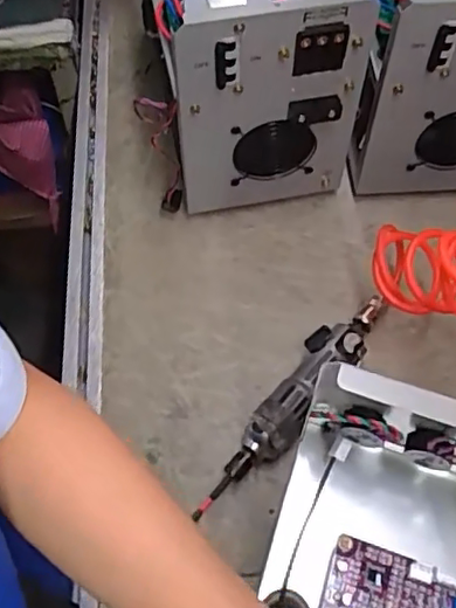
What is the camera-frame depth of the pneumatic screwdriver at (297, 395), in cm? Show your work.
Edges: (376, 296), (196, 520)
Actual span parallel to the image plane ~ 27.1 cm
Span in pixels = sqrt((376 - 196)**2 + (520 - 296)**2) = 287 px
Focal length ~ 650 px
Depth = focal length * actual span / span in pixels = 650 * 27.1 / 287 = 61.4 cm
